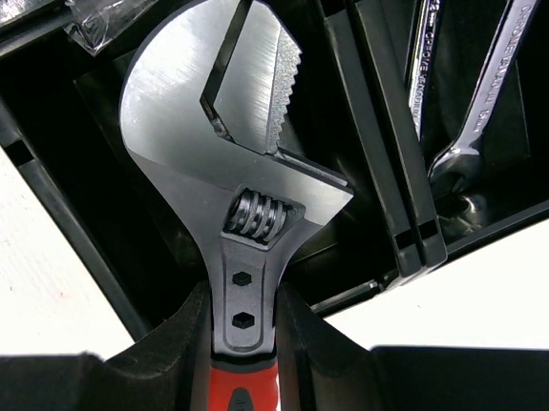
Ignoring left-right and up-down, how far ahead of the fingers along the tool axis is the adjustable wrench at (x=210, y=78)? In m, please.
0.005 metres.
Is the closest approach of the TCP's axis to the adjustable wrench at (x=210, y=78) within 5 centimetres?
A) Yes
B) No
B)
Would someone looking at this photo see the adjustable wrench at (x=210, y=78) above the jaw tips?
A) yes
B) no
A)
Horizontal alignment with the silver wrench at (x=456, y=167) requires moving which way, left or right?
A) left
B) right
B)
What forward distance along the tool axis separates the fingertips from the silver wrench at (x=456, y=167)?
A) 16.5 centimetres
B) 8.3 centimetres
B)
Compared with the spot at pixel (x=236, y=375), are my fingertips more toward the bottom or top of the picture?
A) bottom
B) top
B)
